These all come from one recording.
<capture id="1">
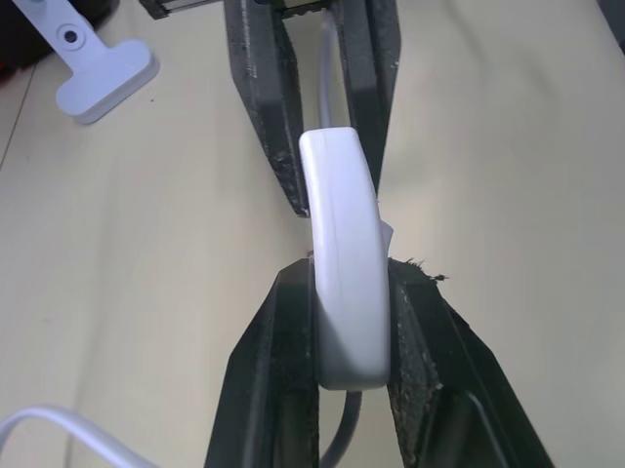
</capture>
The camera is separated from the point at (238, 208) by 0.207 m.
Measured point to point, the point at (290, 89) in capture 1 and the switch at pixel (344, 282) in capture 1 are 0.062 m apart.
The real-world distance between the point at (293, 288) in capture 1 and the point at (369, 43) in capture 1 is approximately 0.067 m.
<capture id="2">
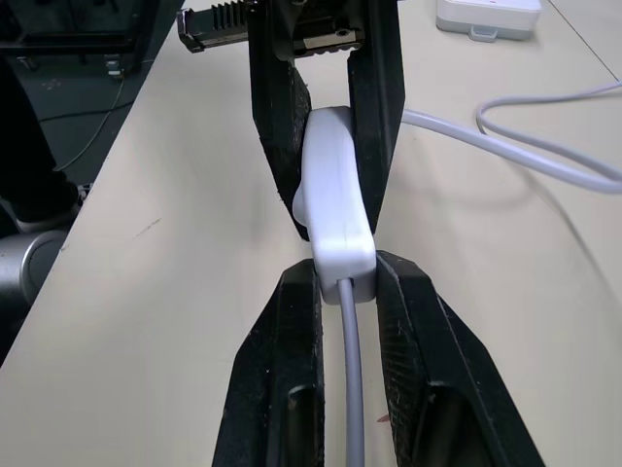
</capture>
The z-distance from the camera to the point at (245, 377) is 0.063 m.
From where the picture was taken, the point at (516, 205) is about 0.232 m away.
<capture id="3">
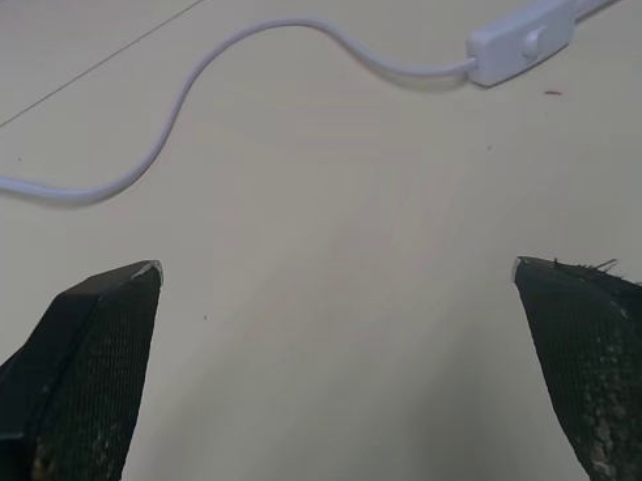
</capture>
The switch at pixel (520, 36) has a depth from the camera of 0.232 m.
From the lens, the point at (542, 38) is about 0.234 m away.
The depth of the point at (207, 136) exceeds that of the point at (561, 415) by 0.169 m.
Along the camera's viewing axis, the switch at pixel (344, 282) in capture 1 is 0.073 m out.
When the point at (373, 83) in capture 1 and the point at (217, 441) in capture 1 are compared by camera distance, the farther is the point at (373, 83) in capture 1.
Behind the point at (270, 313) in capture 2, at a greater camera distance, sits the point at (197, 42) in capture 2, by 0.064 m.
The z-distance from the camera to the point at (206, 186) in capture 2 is 0.228 m.
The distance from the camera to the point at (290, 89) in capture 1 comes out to 0.108 m.
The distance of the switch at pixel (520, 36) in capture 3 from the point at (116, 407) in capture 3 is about 0.228 m.
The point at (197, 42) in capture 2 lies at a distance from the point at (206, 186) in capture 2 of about 0.102 m.
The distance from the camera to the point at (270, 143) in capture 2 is 0.105 m.
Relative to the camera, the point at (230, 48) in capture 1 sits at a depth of 0.107 m.
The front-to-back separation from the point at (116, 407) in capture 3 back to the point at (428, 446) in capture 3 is 0.054 m.
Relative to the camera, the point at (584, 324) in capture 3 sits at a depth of 0.081 m.
